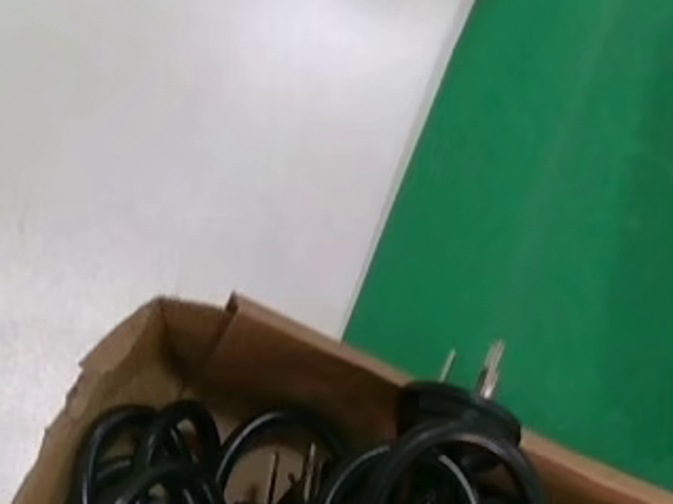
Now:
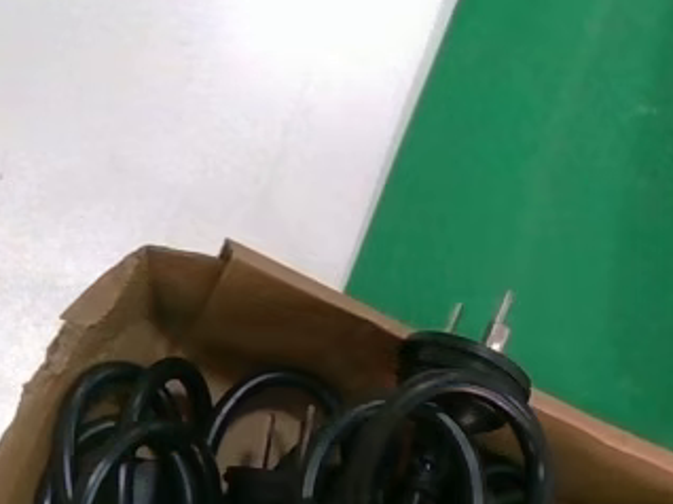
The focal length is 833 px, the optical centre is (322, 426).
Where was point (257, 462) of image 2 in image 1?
[262, 498]
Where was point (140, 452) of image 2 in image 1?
[153, 490]
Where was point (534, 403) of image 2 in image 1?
[526, 445]
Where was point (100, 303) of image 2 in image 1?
[116, 351]
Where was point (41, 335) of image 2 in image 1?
[60, 378]
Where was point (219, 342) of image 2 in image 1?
[226, 383]
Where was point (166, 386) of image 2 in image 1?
[177, 426]
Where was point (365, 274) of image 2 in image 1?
[365, 314]
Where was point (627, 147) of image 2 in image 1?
[618, 186]
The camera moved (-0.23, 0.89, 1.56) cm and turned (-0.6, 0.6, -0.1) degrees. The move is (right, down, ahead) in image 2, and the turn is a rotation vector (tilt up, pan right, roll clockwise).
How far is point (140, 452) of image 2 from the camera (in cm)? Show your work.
Same point in image 1: (153, 490)
Lens distortion: small
Without the rotation = (153, 490) rotated by (0.6, -0.6, 0.1) degrees = (144, 481)
Shift in y = 481 - 452 = 29 px
Pixels from centre = 481 - 426 = 55 px
Depth = (focal length * move down - pixels from centre * move ahead) / shift = (833 * 0.89 - 55 * 1.56) / 29 = (741.37 - 85.8) / 29 = 655.57 / 29 = 22.6 cm
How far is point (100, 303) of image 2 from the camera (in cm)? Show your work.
Same point in image 1: (116, 351)
Lens distortion: small
Without the rotation = (116, 351) rotated by (0.6, -0.6, 0.1) degrees = (107, 342)
Shift in y = 342 - 303 = 39 px
Pixels from centre = 342 - 426 = -84 px
Depth = (focal length * move down - pixels from centre * move ahead) / shift = (833 * 0.89 - (-84) * 1.56) / 39 = (741.37 - (-131.04)) / 39 = 872.41 / 39 = 22.4 cm
